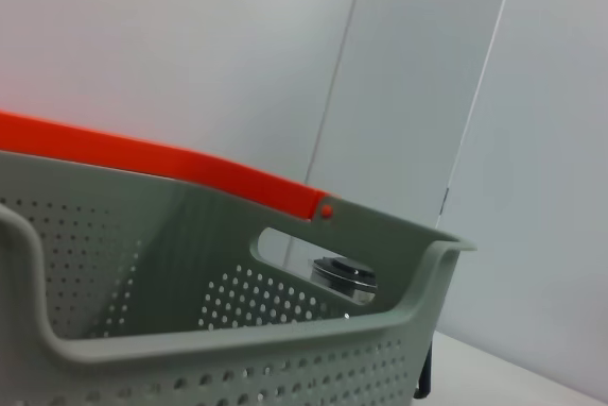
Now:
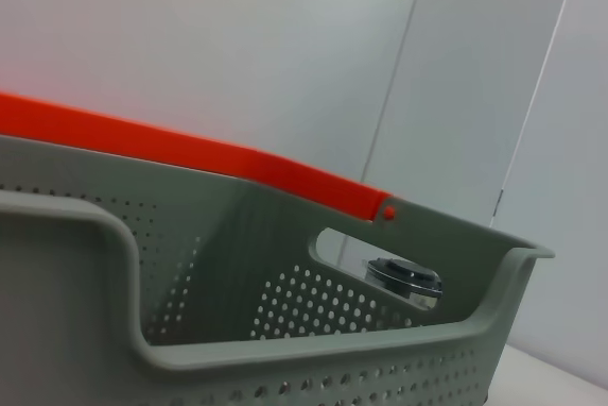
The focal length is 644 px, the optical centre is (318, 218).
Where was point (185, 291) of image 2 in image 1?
[127, 295]
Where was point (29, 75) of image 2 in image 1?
out of view
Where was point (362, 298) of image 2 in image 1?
[302, 295]
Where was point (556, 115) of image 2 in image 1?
[496, 115]
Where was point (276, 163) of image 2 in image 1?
[216, 165]
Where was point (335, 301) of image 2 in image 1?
[277, 299]
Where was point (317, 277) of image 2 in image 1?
[259, 277]
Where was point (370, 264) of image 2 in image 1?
[316, 263]
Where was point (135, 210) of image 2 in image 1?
[72, 215]
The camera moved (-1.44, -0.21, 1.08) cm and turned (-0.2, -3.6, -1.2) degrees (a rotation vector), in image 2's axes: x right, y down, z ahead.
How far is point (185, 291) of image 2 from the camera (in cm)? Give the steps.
Match in image 1: (127, 295)
Lens distortion: small
Corrected for the turn = (127, 295) rotated by (0.2, 3.6, 1.2) degrees = (169, 288)
Parallax in x = 169 − 185 = -16 px
Pixels from centre = 169 − 318 = -149 px
Depth = (focal length × move right − pixels from centre × move ahead) / parallax = (644 × (-1.44) − (-149) × 1.08) / (-16) = (-927.36 − (-160.92)) / (-16) = -766.44 / (-16) = 47.9 cm
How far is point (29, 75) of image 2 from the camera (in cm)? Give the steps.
Match in image 1: out of view, so can't triangulate
Depth by eye ≈ 38.7 cm
